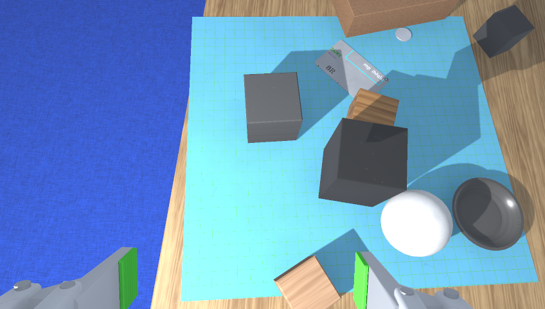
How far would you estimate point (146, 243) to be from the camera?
93.2cm

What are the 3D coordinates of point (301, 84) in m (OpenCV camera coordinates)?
(0.036, -0.089, 0.413)

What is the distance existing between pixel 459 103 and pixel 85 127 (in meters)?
1.04

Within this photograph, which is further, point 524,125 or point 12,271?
point 12,271

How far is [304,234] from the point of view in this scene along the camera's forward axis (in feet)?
1.16

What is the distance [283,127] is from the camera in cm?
34.6

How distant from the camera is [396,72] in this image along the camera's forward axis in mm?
426

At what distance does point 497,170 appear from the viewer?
389 millimetres

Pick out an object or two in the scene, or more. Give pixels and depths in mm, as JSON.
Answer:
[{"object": "box", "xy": [364, 163], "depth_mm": 288}, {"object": "block", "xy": [307, 286], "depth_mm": 295}, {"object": "cube", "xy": [373, 107], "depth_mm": 356}, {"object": "card", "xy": [350, 69], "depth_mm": 423}, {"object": "ball", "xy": [416, 223], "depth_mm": 299}, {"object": "bowl", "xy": [488, 214], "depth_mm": 367}]

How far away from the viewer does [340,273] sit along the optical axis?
0.34m

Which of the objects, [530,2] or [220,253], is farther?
[530,2]

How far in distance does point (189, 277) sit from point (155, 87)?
0.89 metres

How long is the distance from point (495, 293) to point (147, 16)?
4.162 ft

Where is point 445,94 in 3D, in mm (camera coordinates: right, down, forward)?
(224, -78, 419)

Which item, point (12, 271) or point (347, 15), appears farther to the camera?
point (12, 271)

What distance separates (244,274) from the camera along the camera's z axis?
337 millimetres

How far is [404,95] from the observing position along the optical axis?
16.36 inches

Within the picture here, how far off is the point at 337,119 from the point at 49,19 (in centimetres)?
123.9
